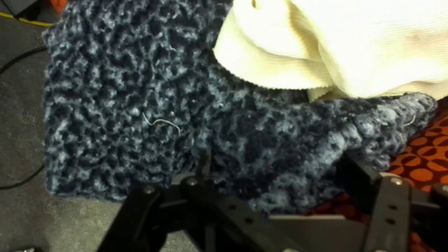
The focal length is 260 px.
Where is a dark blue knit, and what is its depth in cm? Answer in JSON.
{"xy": [115, 105], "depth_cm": 18.4}
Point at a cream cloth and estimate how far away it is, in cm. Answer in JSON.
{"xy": [343, 46], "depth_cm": 14.5}
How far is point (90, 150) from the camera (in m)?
0.188
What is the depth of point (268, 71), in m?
0.164
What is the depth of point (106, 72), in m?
0.182
